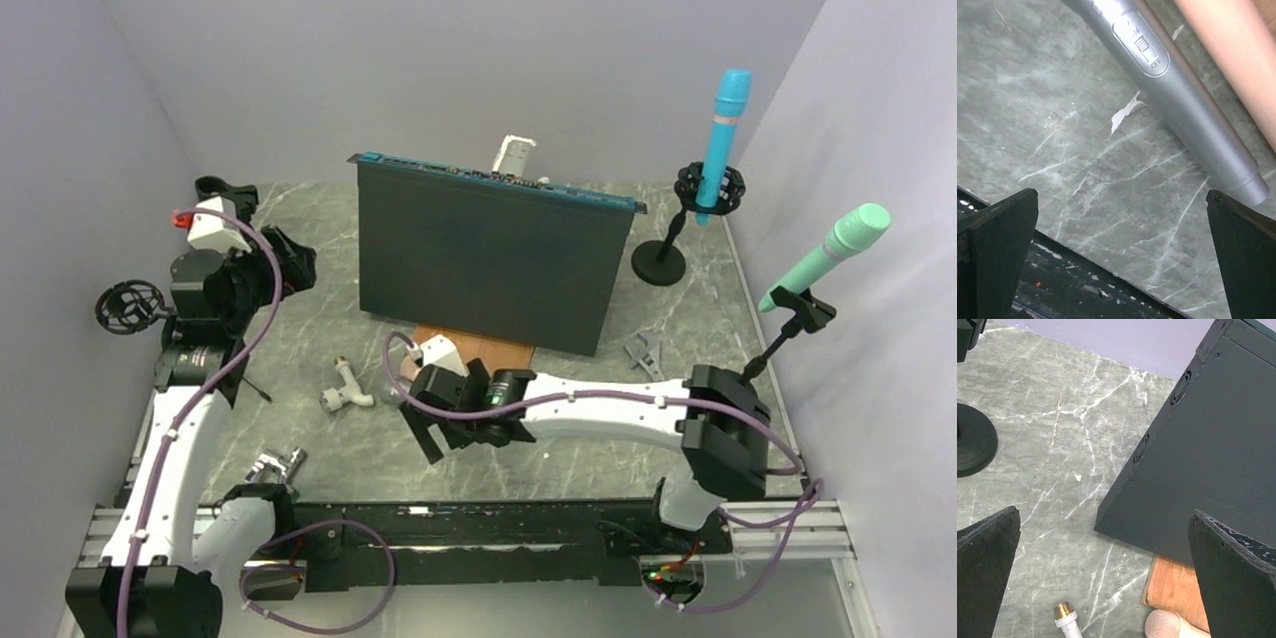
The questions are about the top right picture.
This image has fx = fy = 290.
For the fingertips to be even with the silver microphone near (1176, 93), the arm must advance 6 cm.
The sideways correction needed to align the end effector with the silver microphone near (1176, 93) is 3 cm right.
